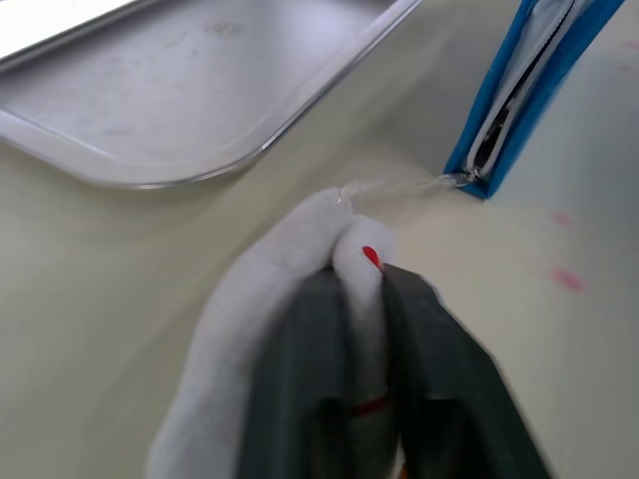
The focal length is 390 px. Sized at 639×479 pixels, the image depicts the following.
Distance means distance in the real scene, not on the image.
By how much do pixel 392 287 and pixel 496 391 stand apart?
0.026 metres

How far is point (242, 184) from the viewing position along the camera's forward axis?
159 mm

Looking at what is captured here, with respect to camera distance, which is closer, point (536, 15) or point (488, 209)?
point (536, 15)

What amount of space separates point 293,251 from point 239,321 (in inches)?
0.80

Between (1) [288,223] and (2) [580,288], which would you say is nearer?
(1) [288,223]

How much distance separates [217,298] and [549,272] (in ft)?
0.408

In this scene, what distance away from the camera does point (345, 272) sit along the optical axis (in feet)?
0.272

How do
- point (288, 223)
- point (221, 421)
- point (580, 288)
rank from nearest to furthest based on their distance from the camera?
1. point (221, 421)
2. point (288, 223)
3. point (580, 288)

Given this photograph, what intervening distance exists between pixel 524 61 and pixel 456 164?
0.045 m

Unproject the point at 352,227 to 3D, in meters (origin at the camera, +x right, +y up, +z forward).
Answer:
(0.008, 0.003, 0.096)

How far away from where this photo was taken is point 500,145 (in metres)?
0.143

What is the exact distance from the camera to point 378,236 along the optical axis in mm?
97

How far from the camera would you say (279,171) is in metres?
0.166

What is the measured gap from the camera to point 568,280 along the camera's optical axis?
14.4 cm

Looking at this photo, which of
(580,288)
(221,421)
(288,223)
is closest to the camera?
(221,421)

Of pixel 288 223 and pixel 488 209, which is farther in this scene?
pixel 488 209

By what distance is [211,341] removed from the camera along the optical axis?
77 millimetres

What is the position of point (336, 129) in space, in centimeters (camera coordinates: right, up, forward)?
(0.8, 5.2, 18.9)

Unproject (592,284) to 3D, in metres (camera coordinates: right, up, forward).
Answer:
(0.100, -0.017, 0.143)

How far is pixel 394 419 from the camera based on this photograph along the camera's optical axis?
6.9 centimetres

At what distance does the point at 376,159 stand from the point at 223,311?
11.8 cm

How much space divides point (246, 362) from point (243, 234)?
7.3cm

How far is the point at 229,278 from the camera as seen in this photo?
0.292ft
